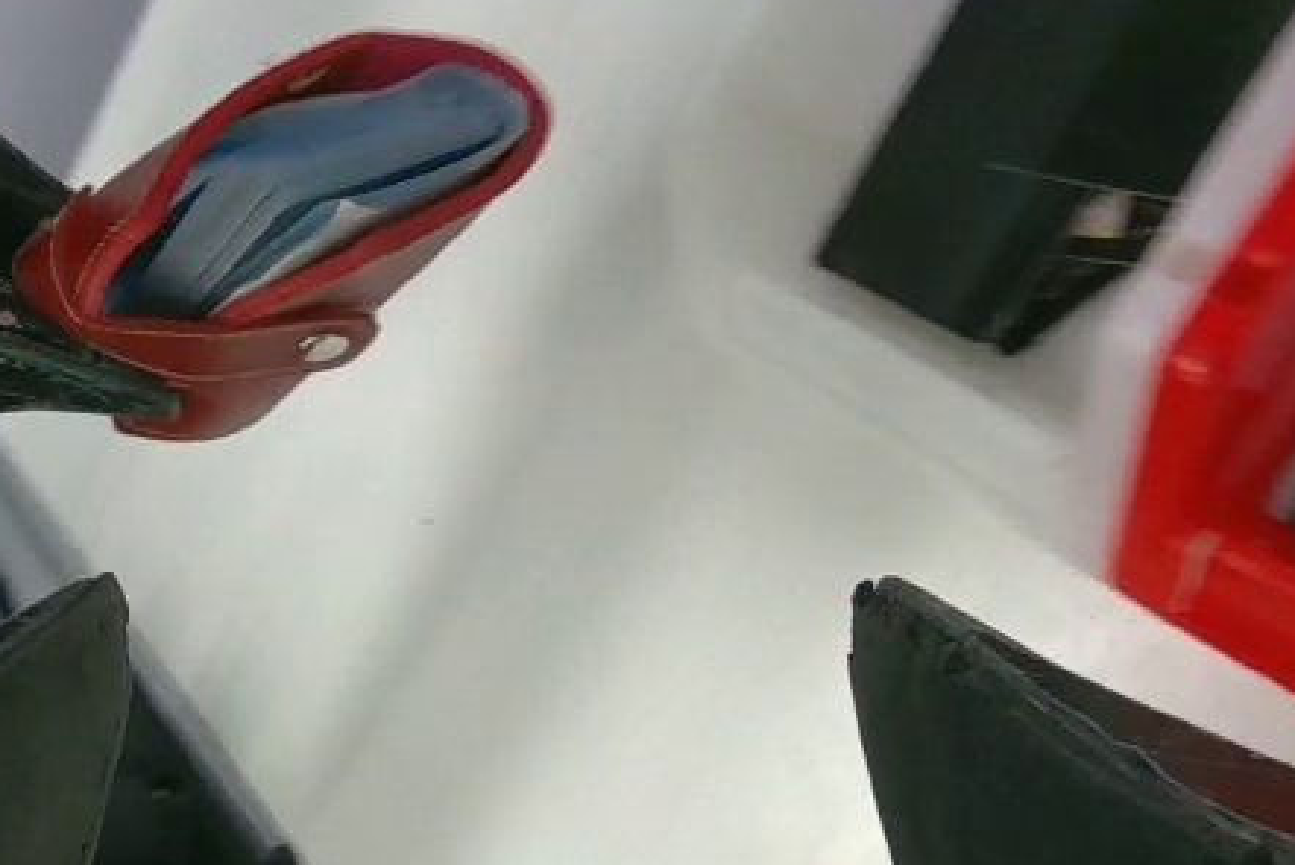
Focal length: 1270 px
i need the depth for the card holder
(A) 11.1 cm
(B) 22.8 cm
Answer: (B)
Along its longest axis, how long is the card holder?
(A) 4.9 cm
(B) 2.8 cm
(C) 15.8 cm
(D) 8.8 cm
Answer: (D)
